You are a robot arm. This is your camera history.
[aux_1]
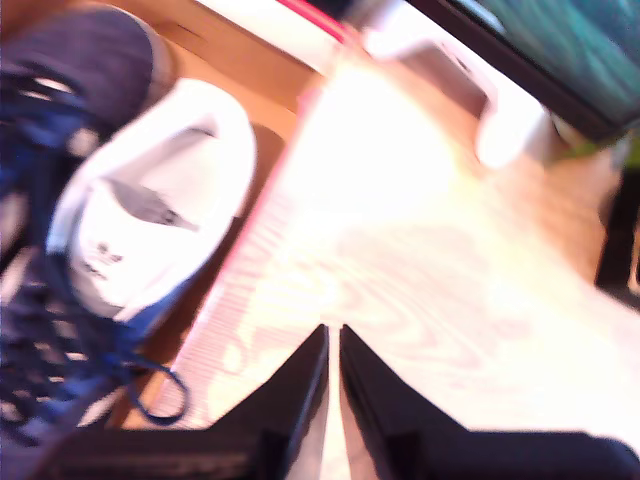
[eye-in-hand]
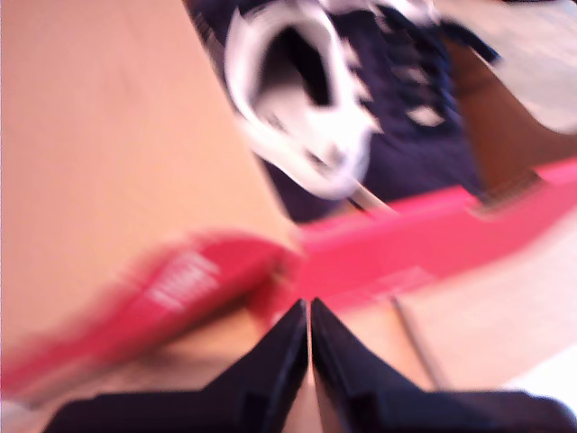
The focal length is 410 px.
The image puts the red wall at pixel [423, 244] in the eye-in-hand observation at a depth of 7.6 inches.
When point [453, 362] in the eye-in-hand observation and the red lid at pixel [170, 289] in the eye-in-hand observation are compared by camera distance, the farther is point [453, 362] in the eye-in-hand observation.
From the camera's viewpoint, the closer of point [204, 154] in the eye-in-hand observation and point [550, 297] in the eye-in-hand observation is point [204, 154] in the eye-in-hand observation.
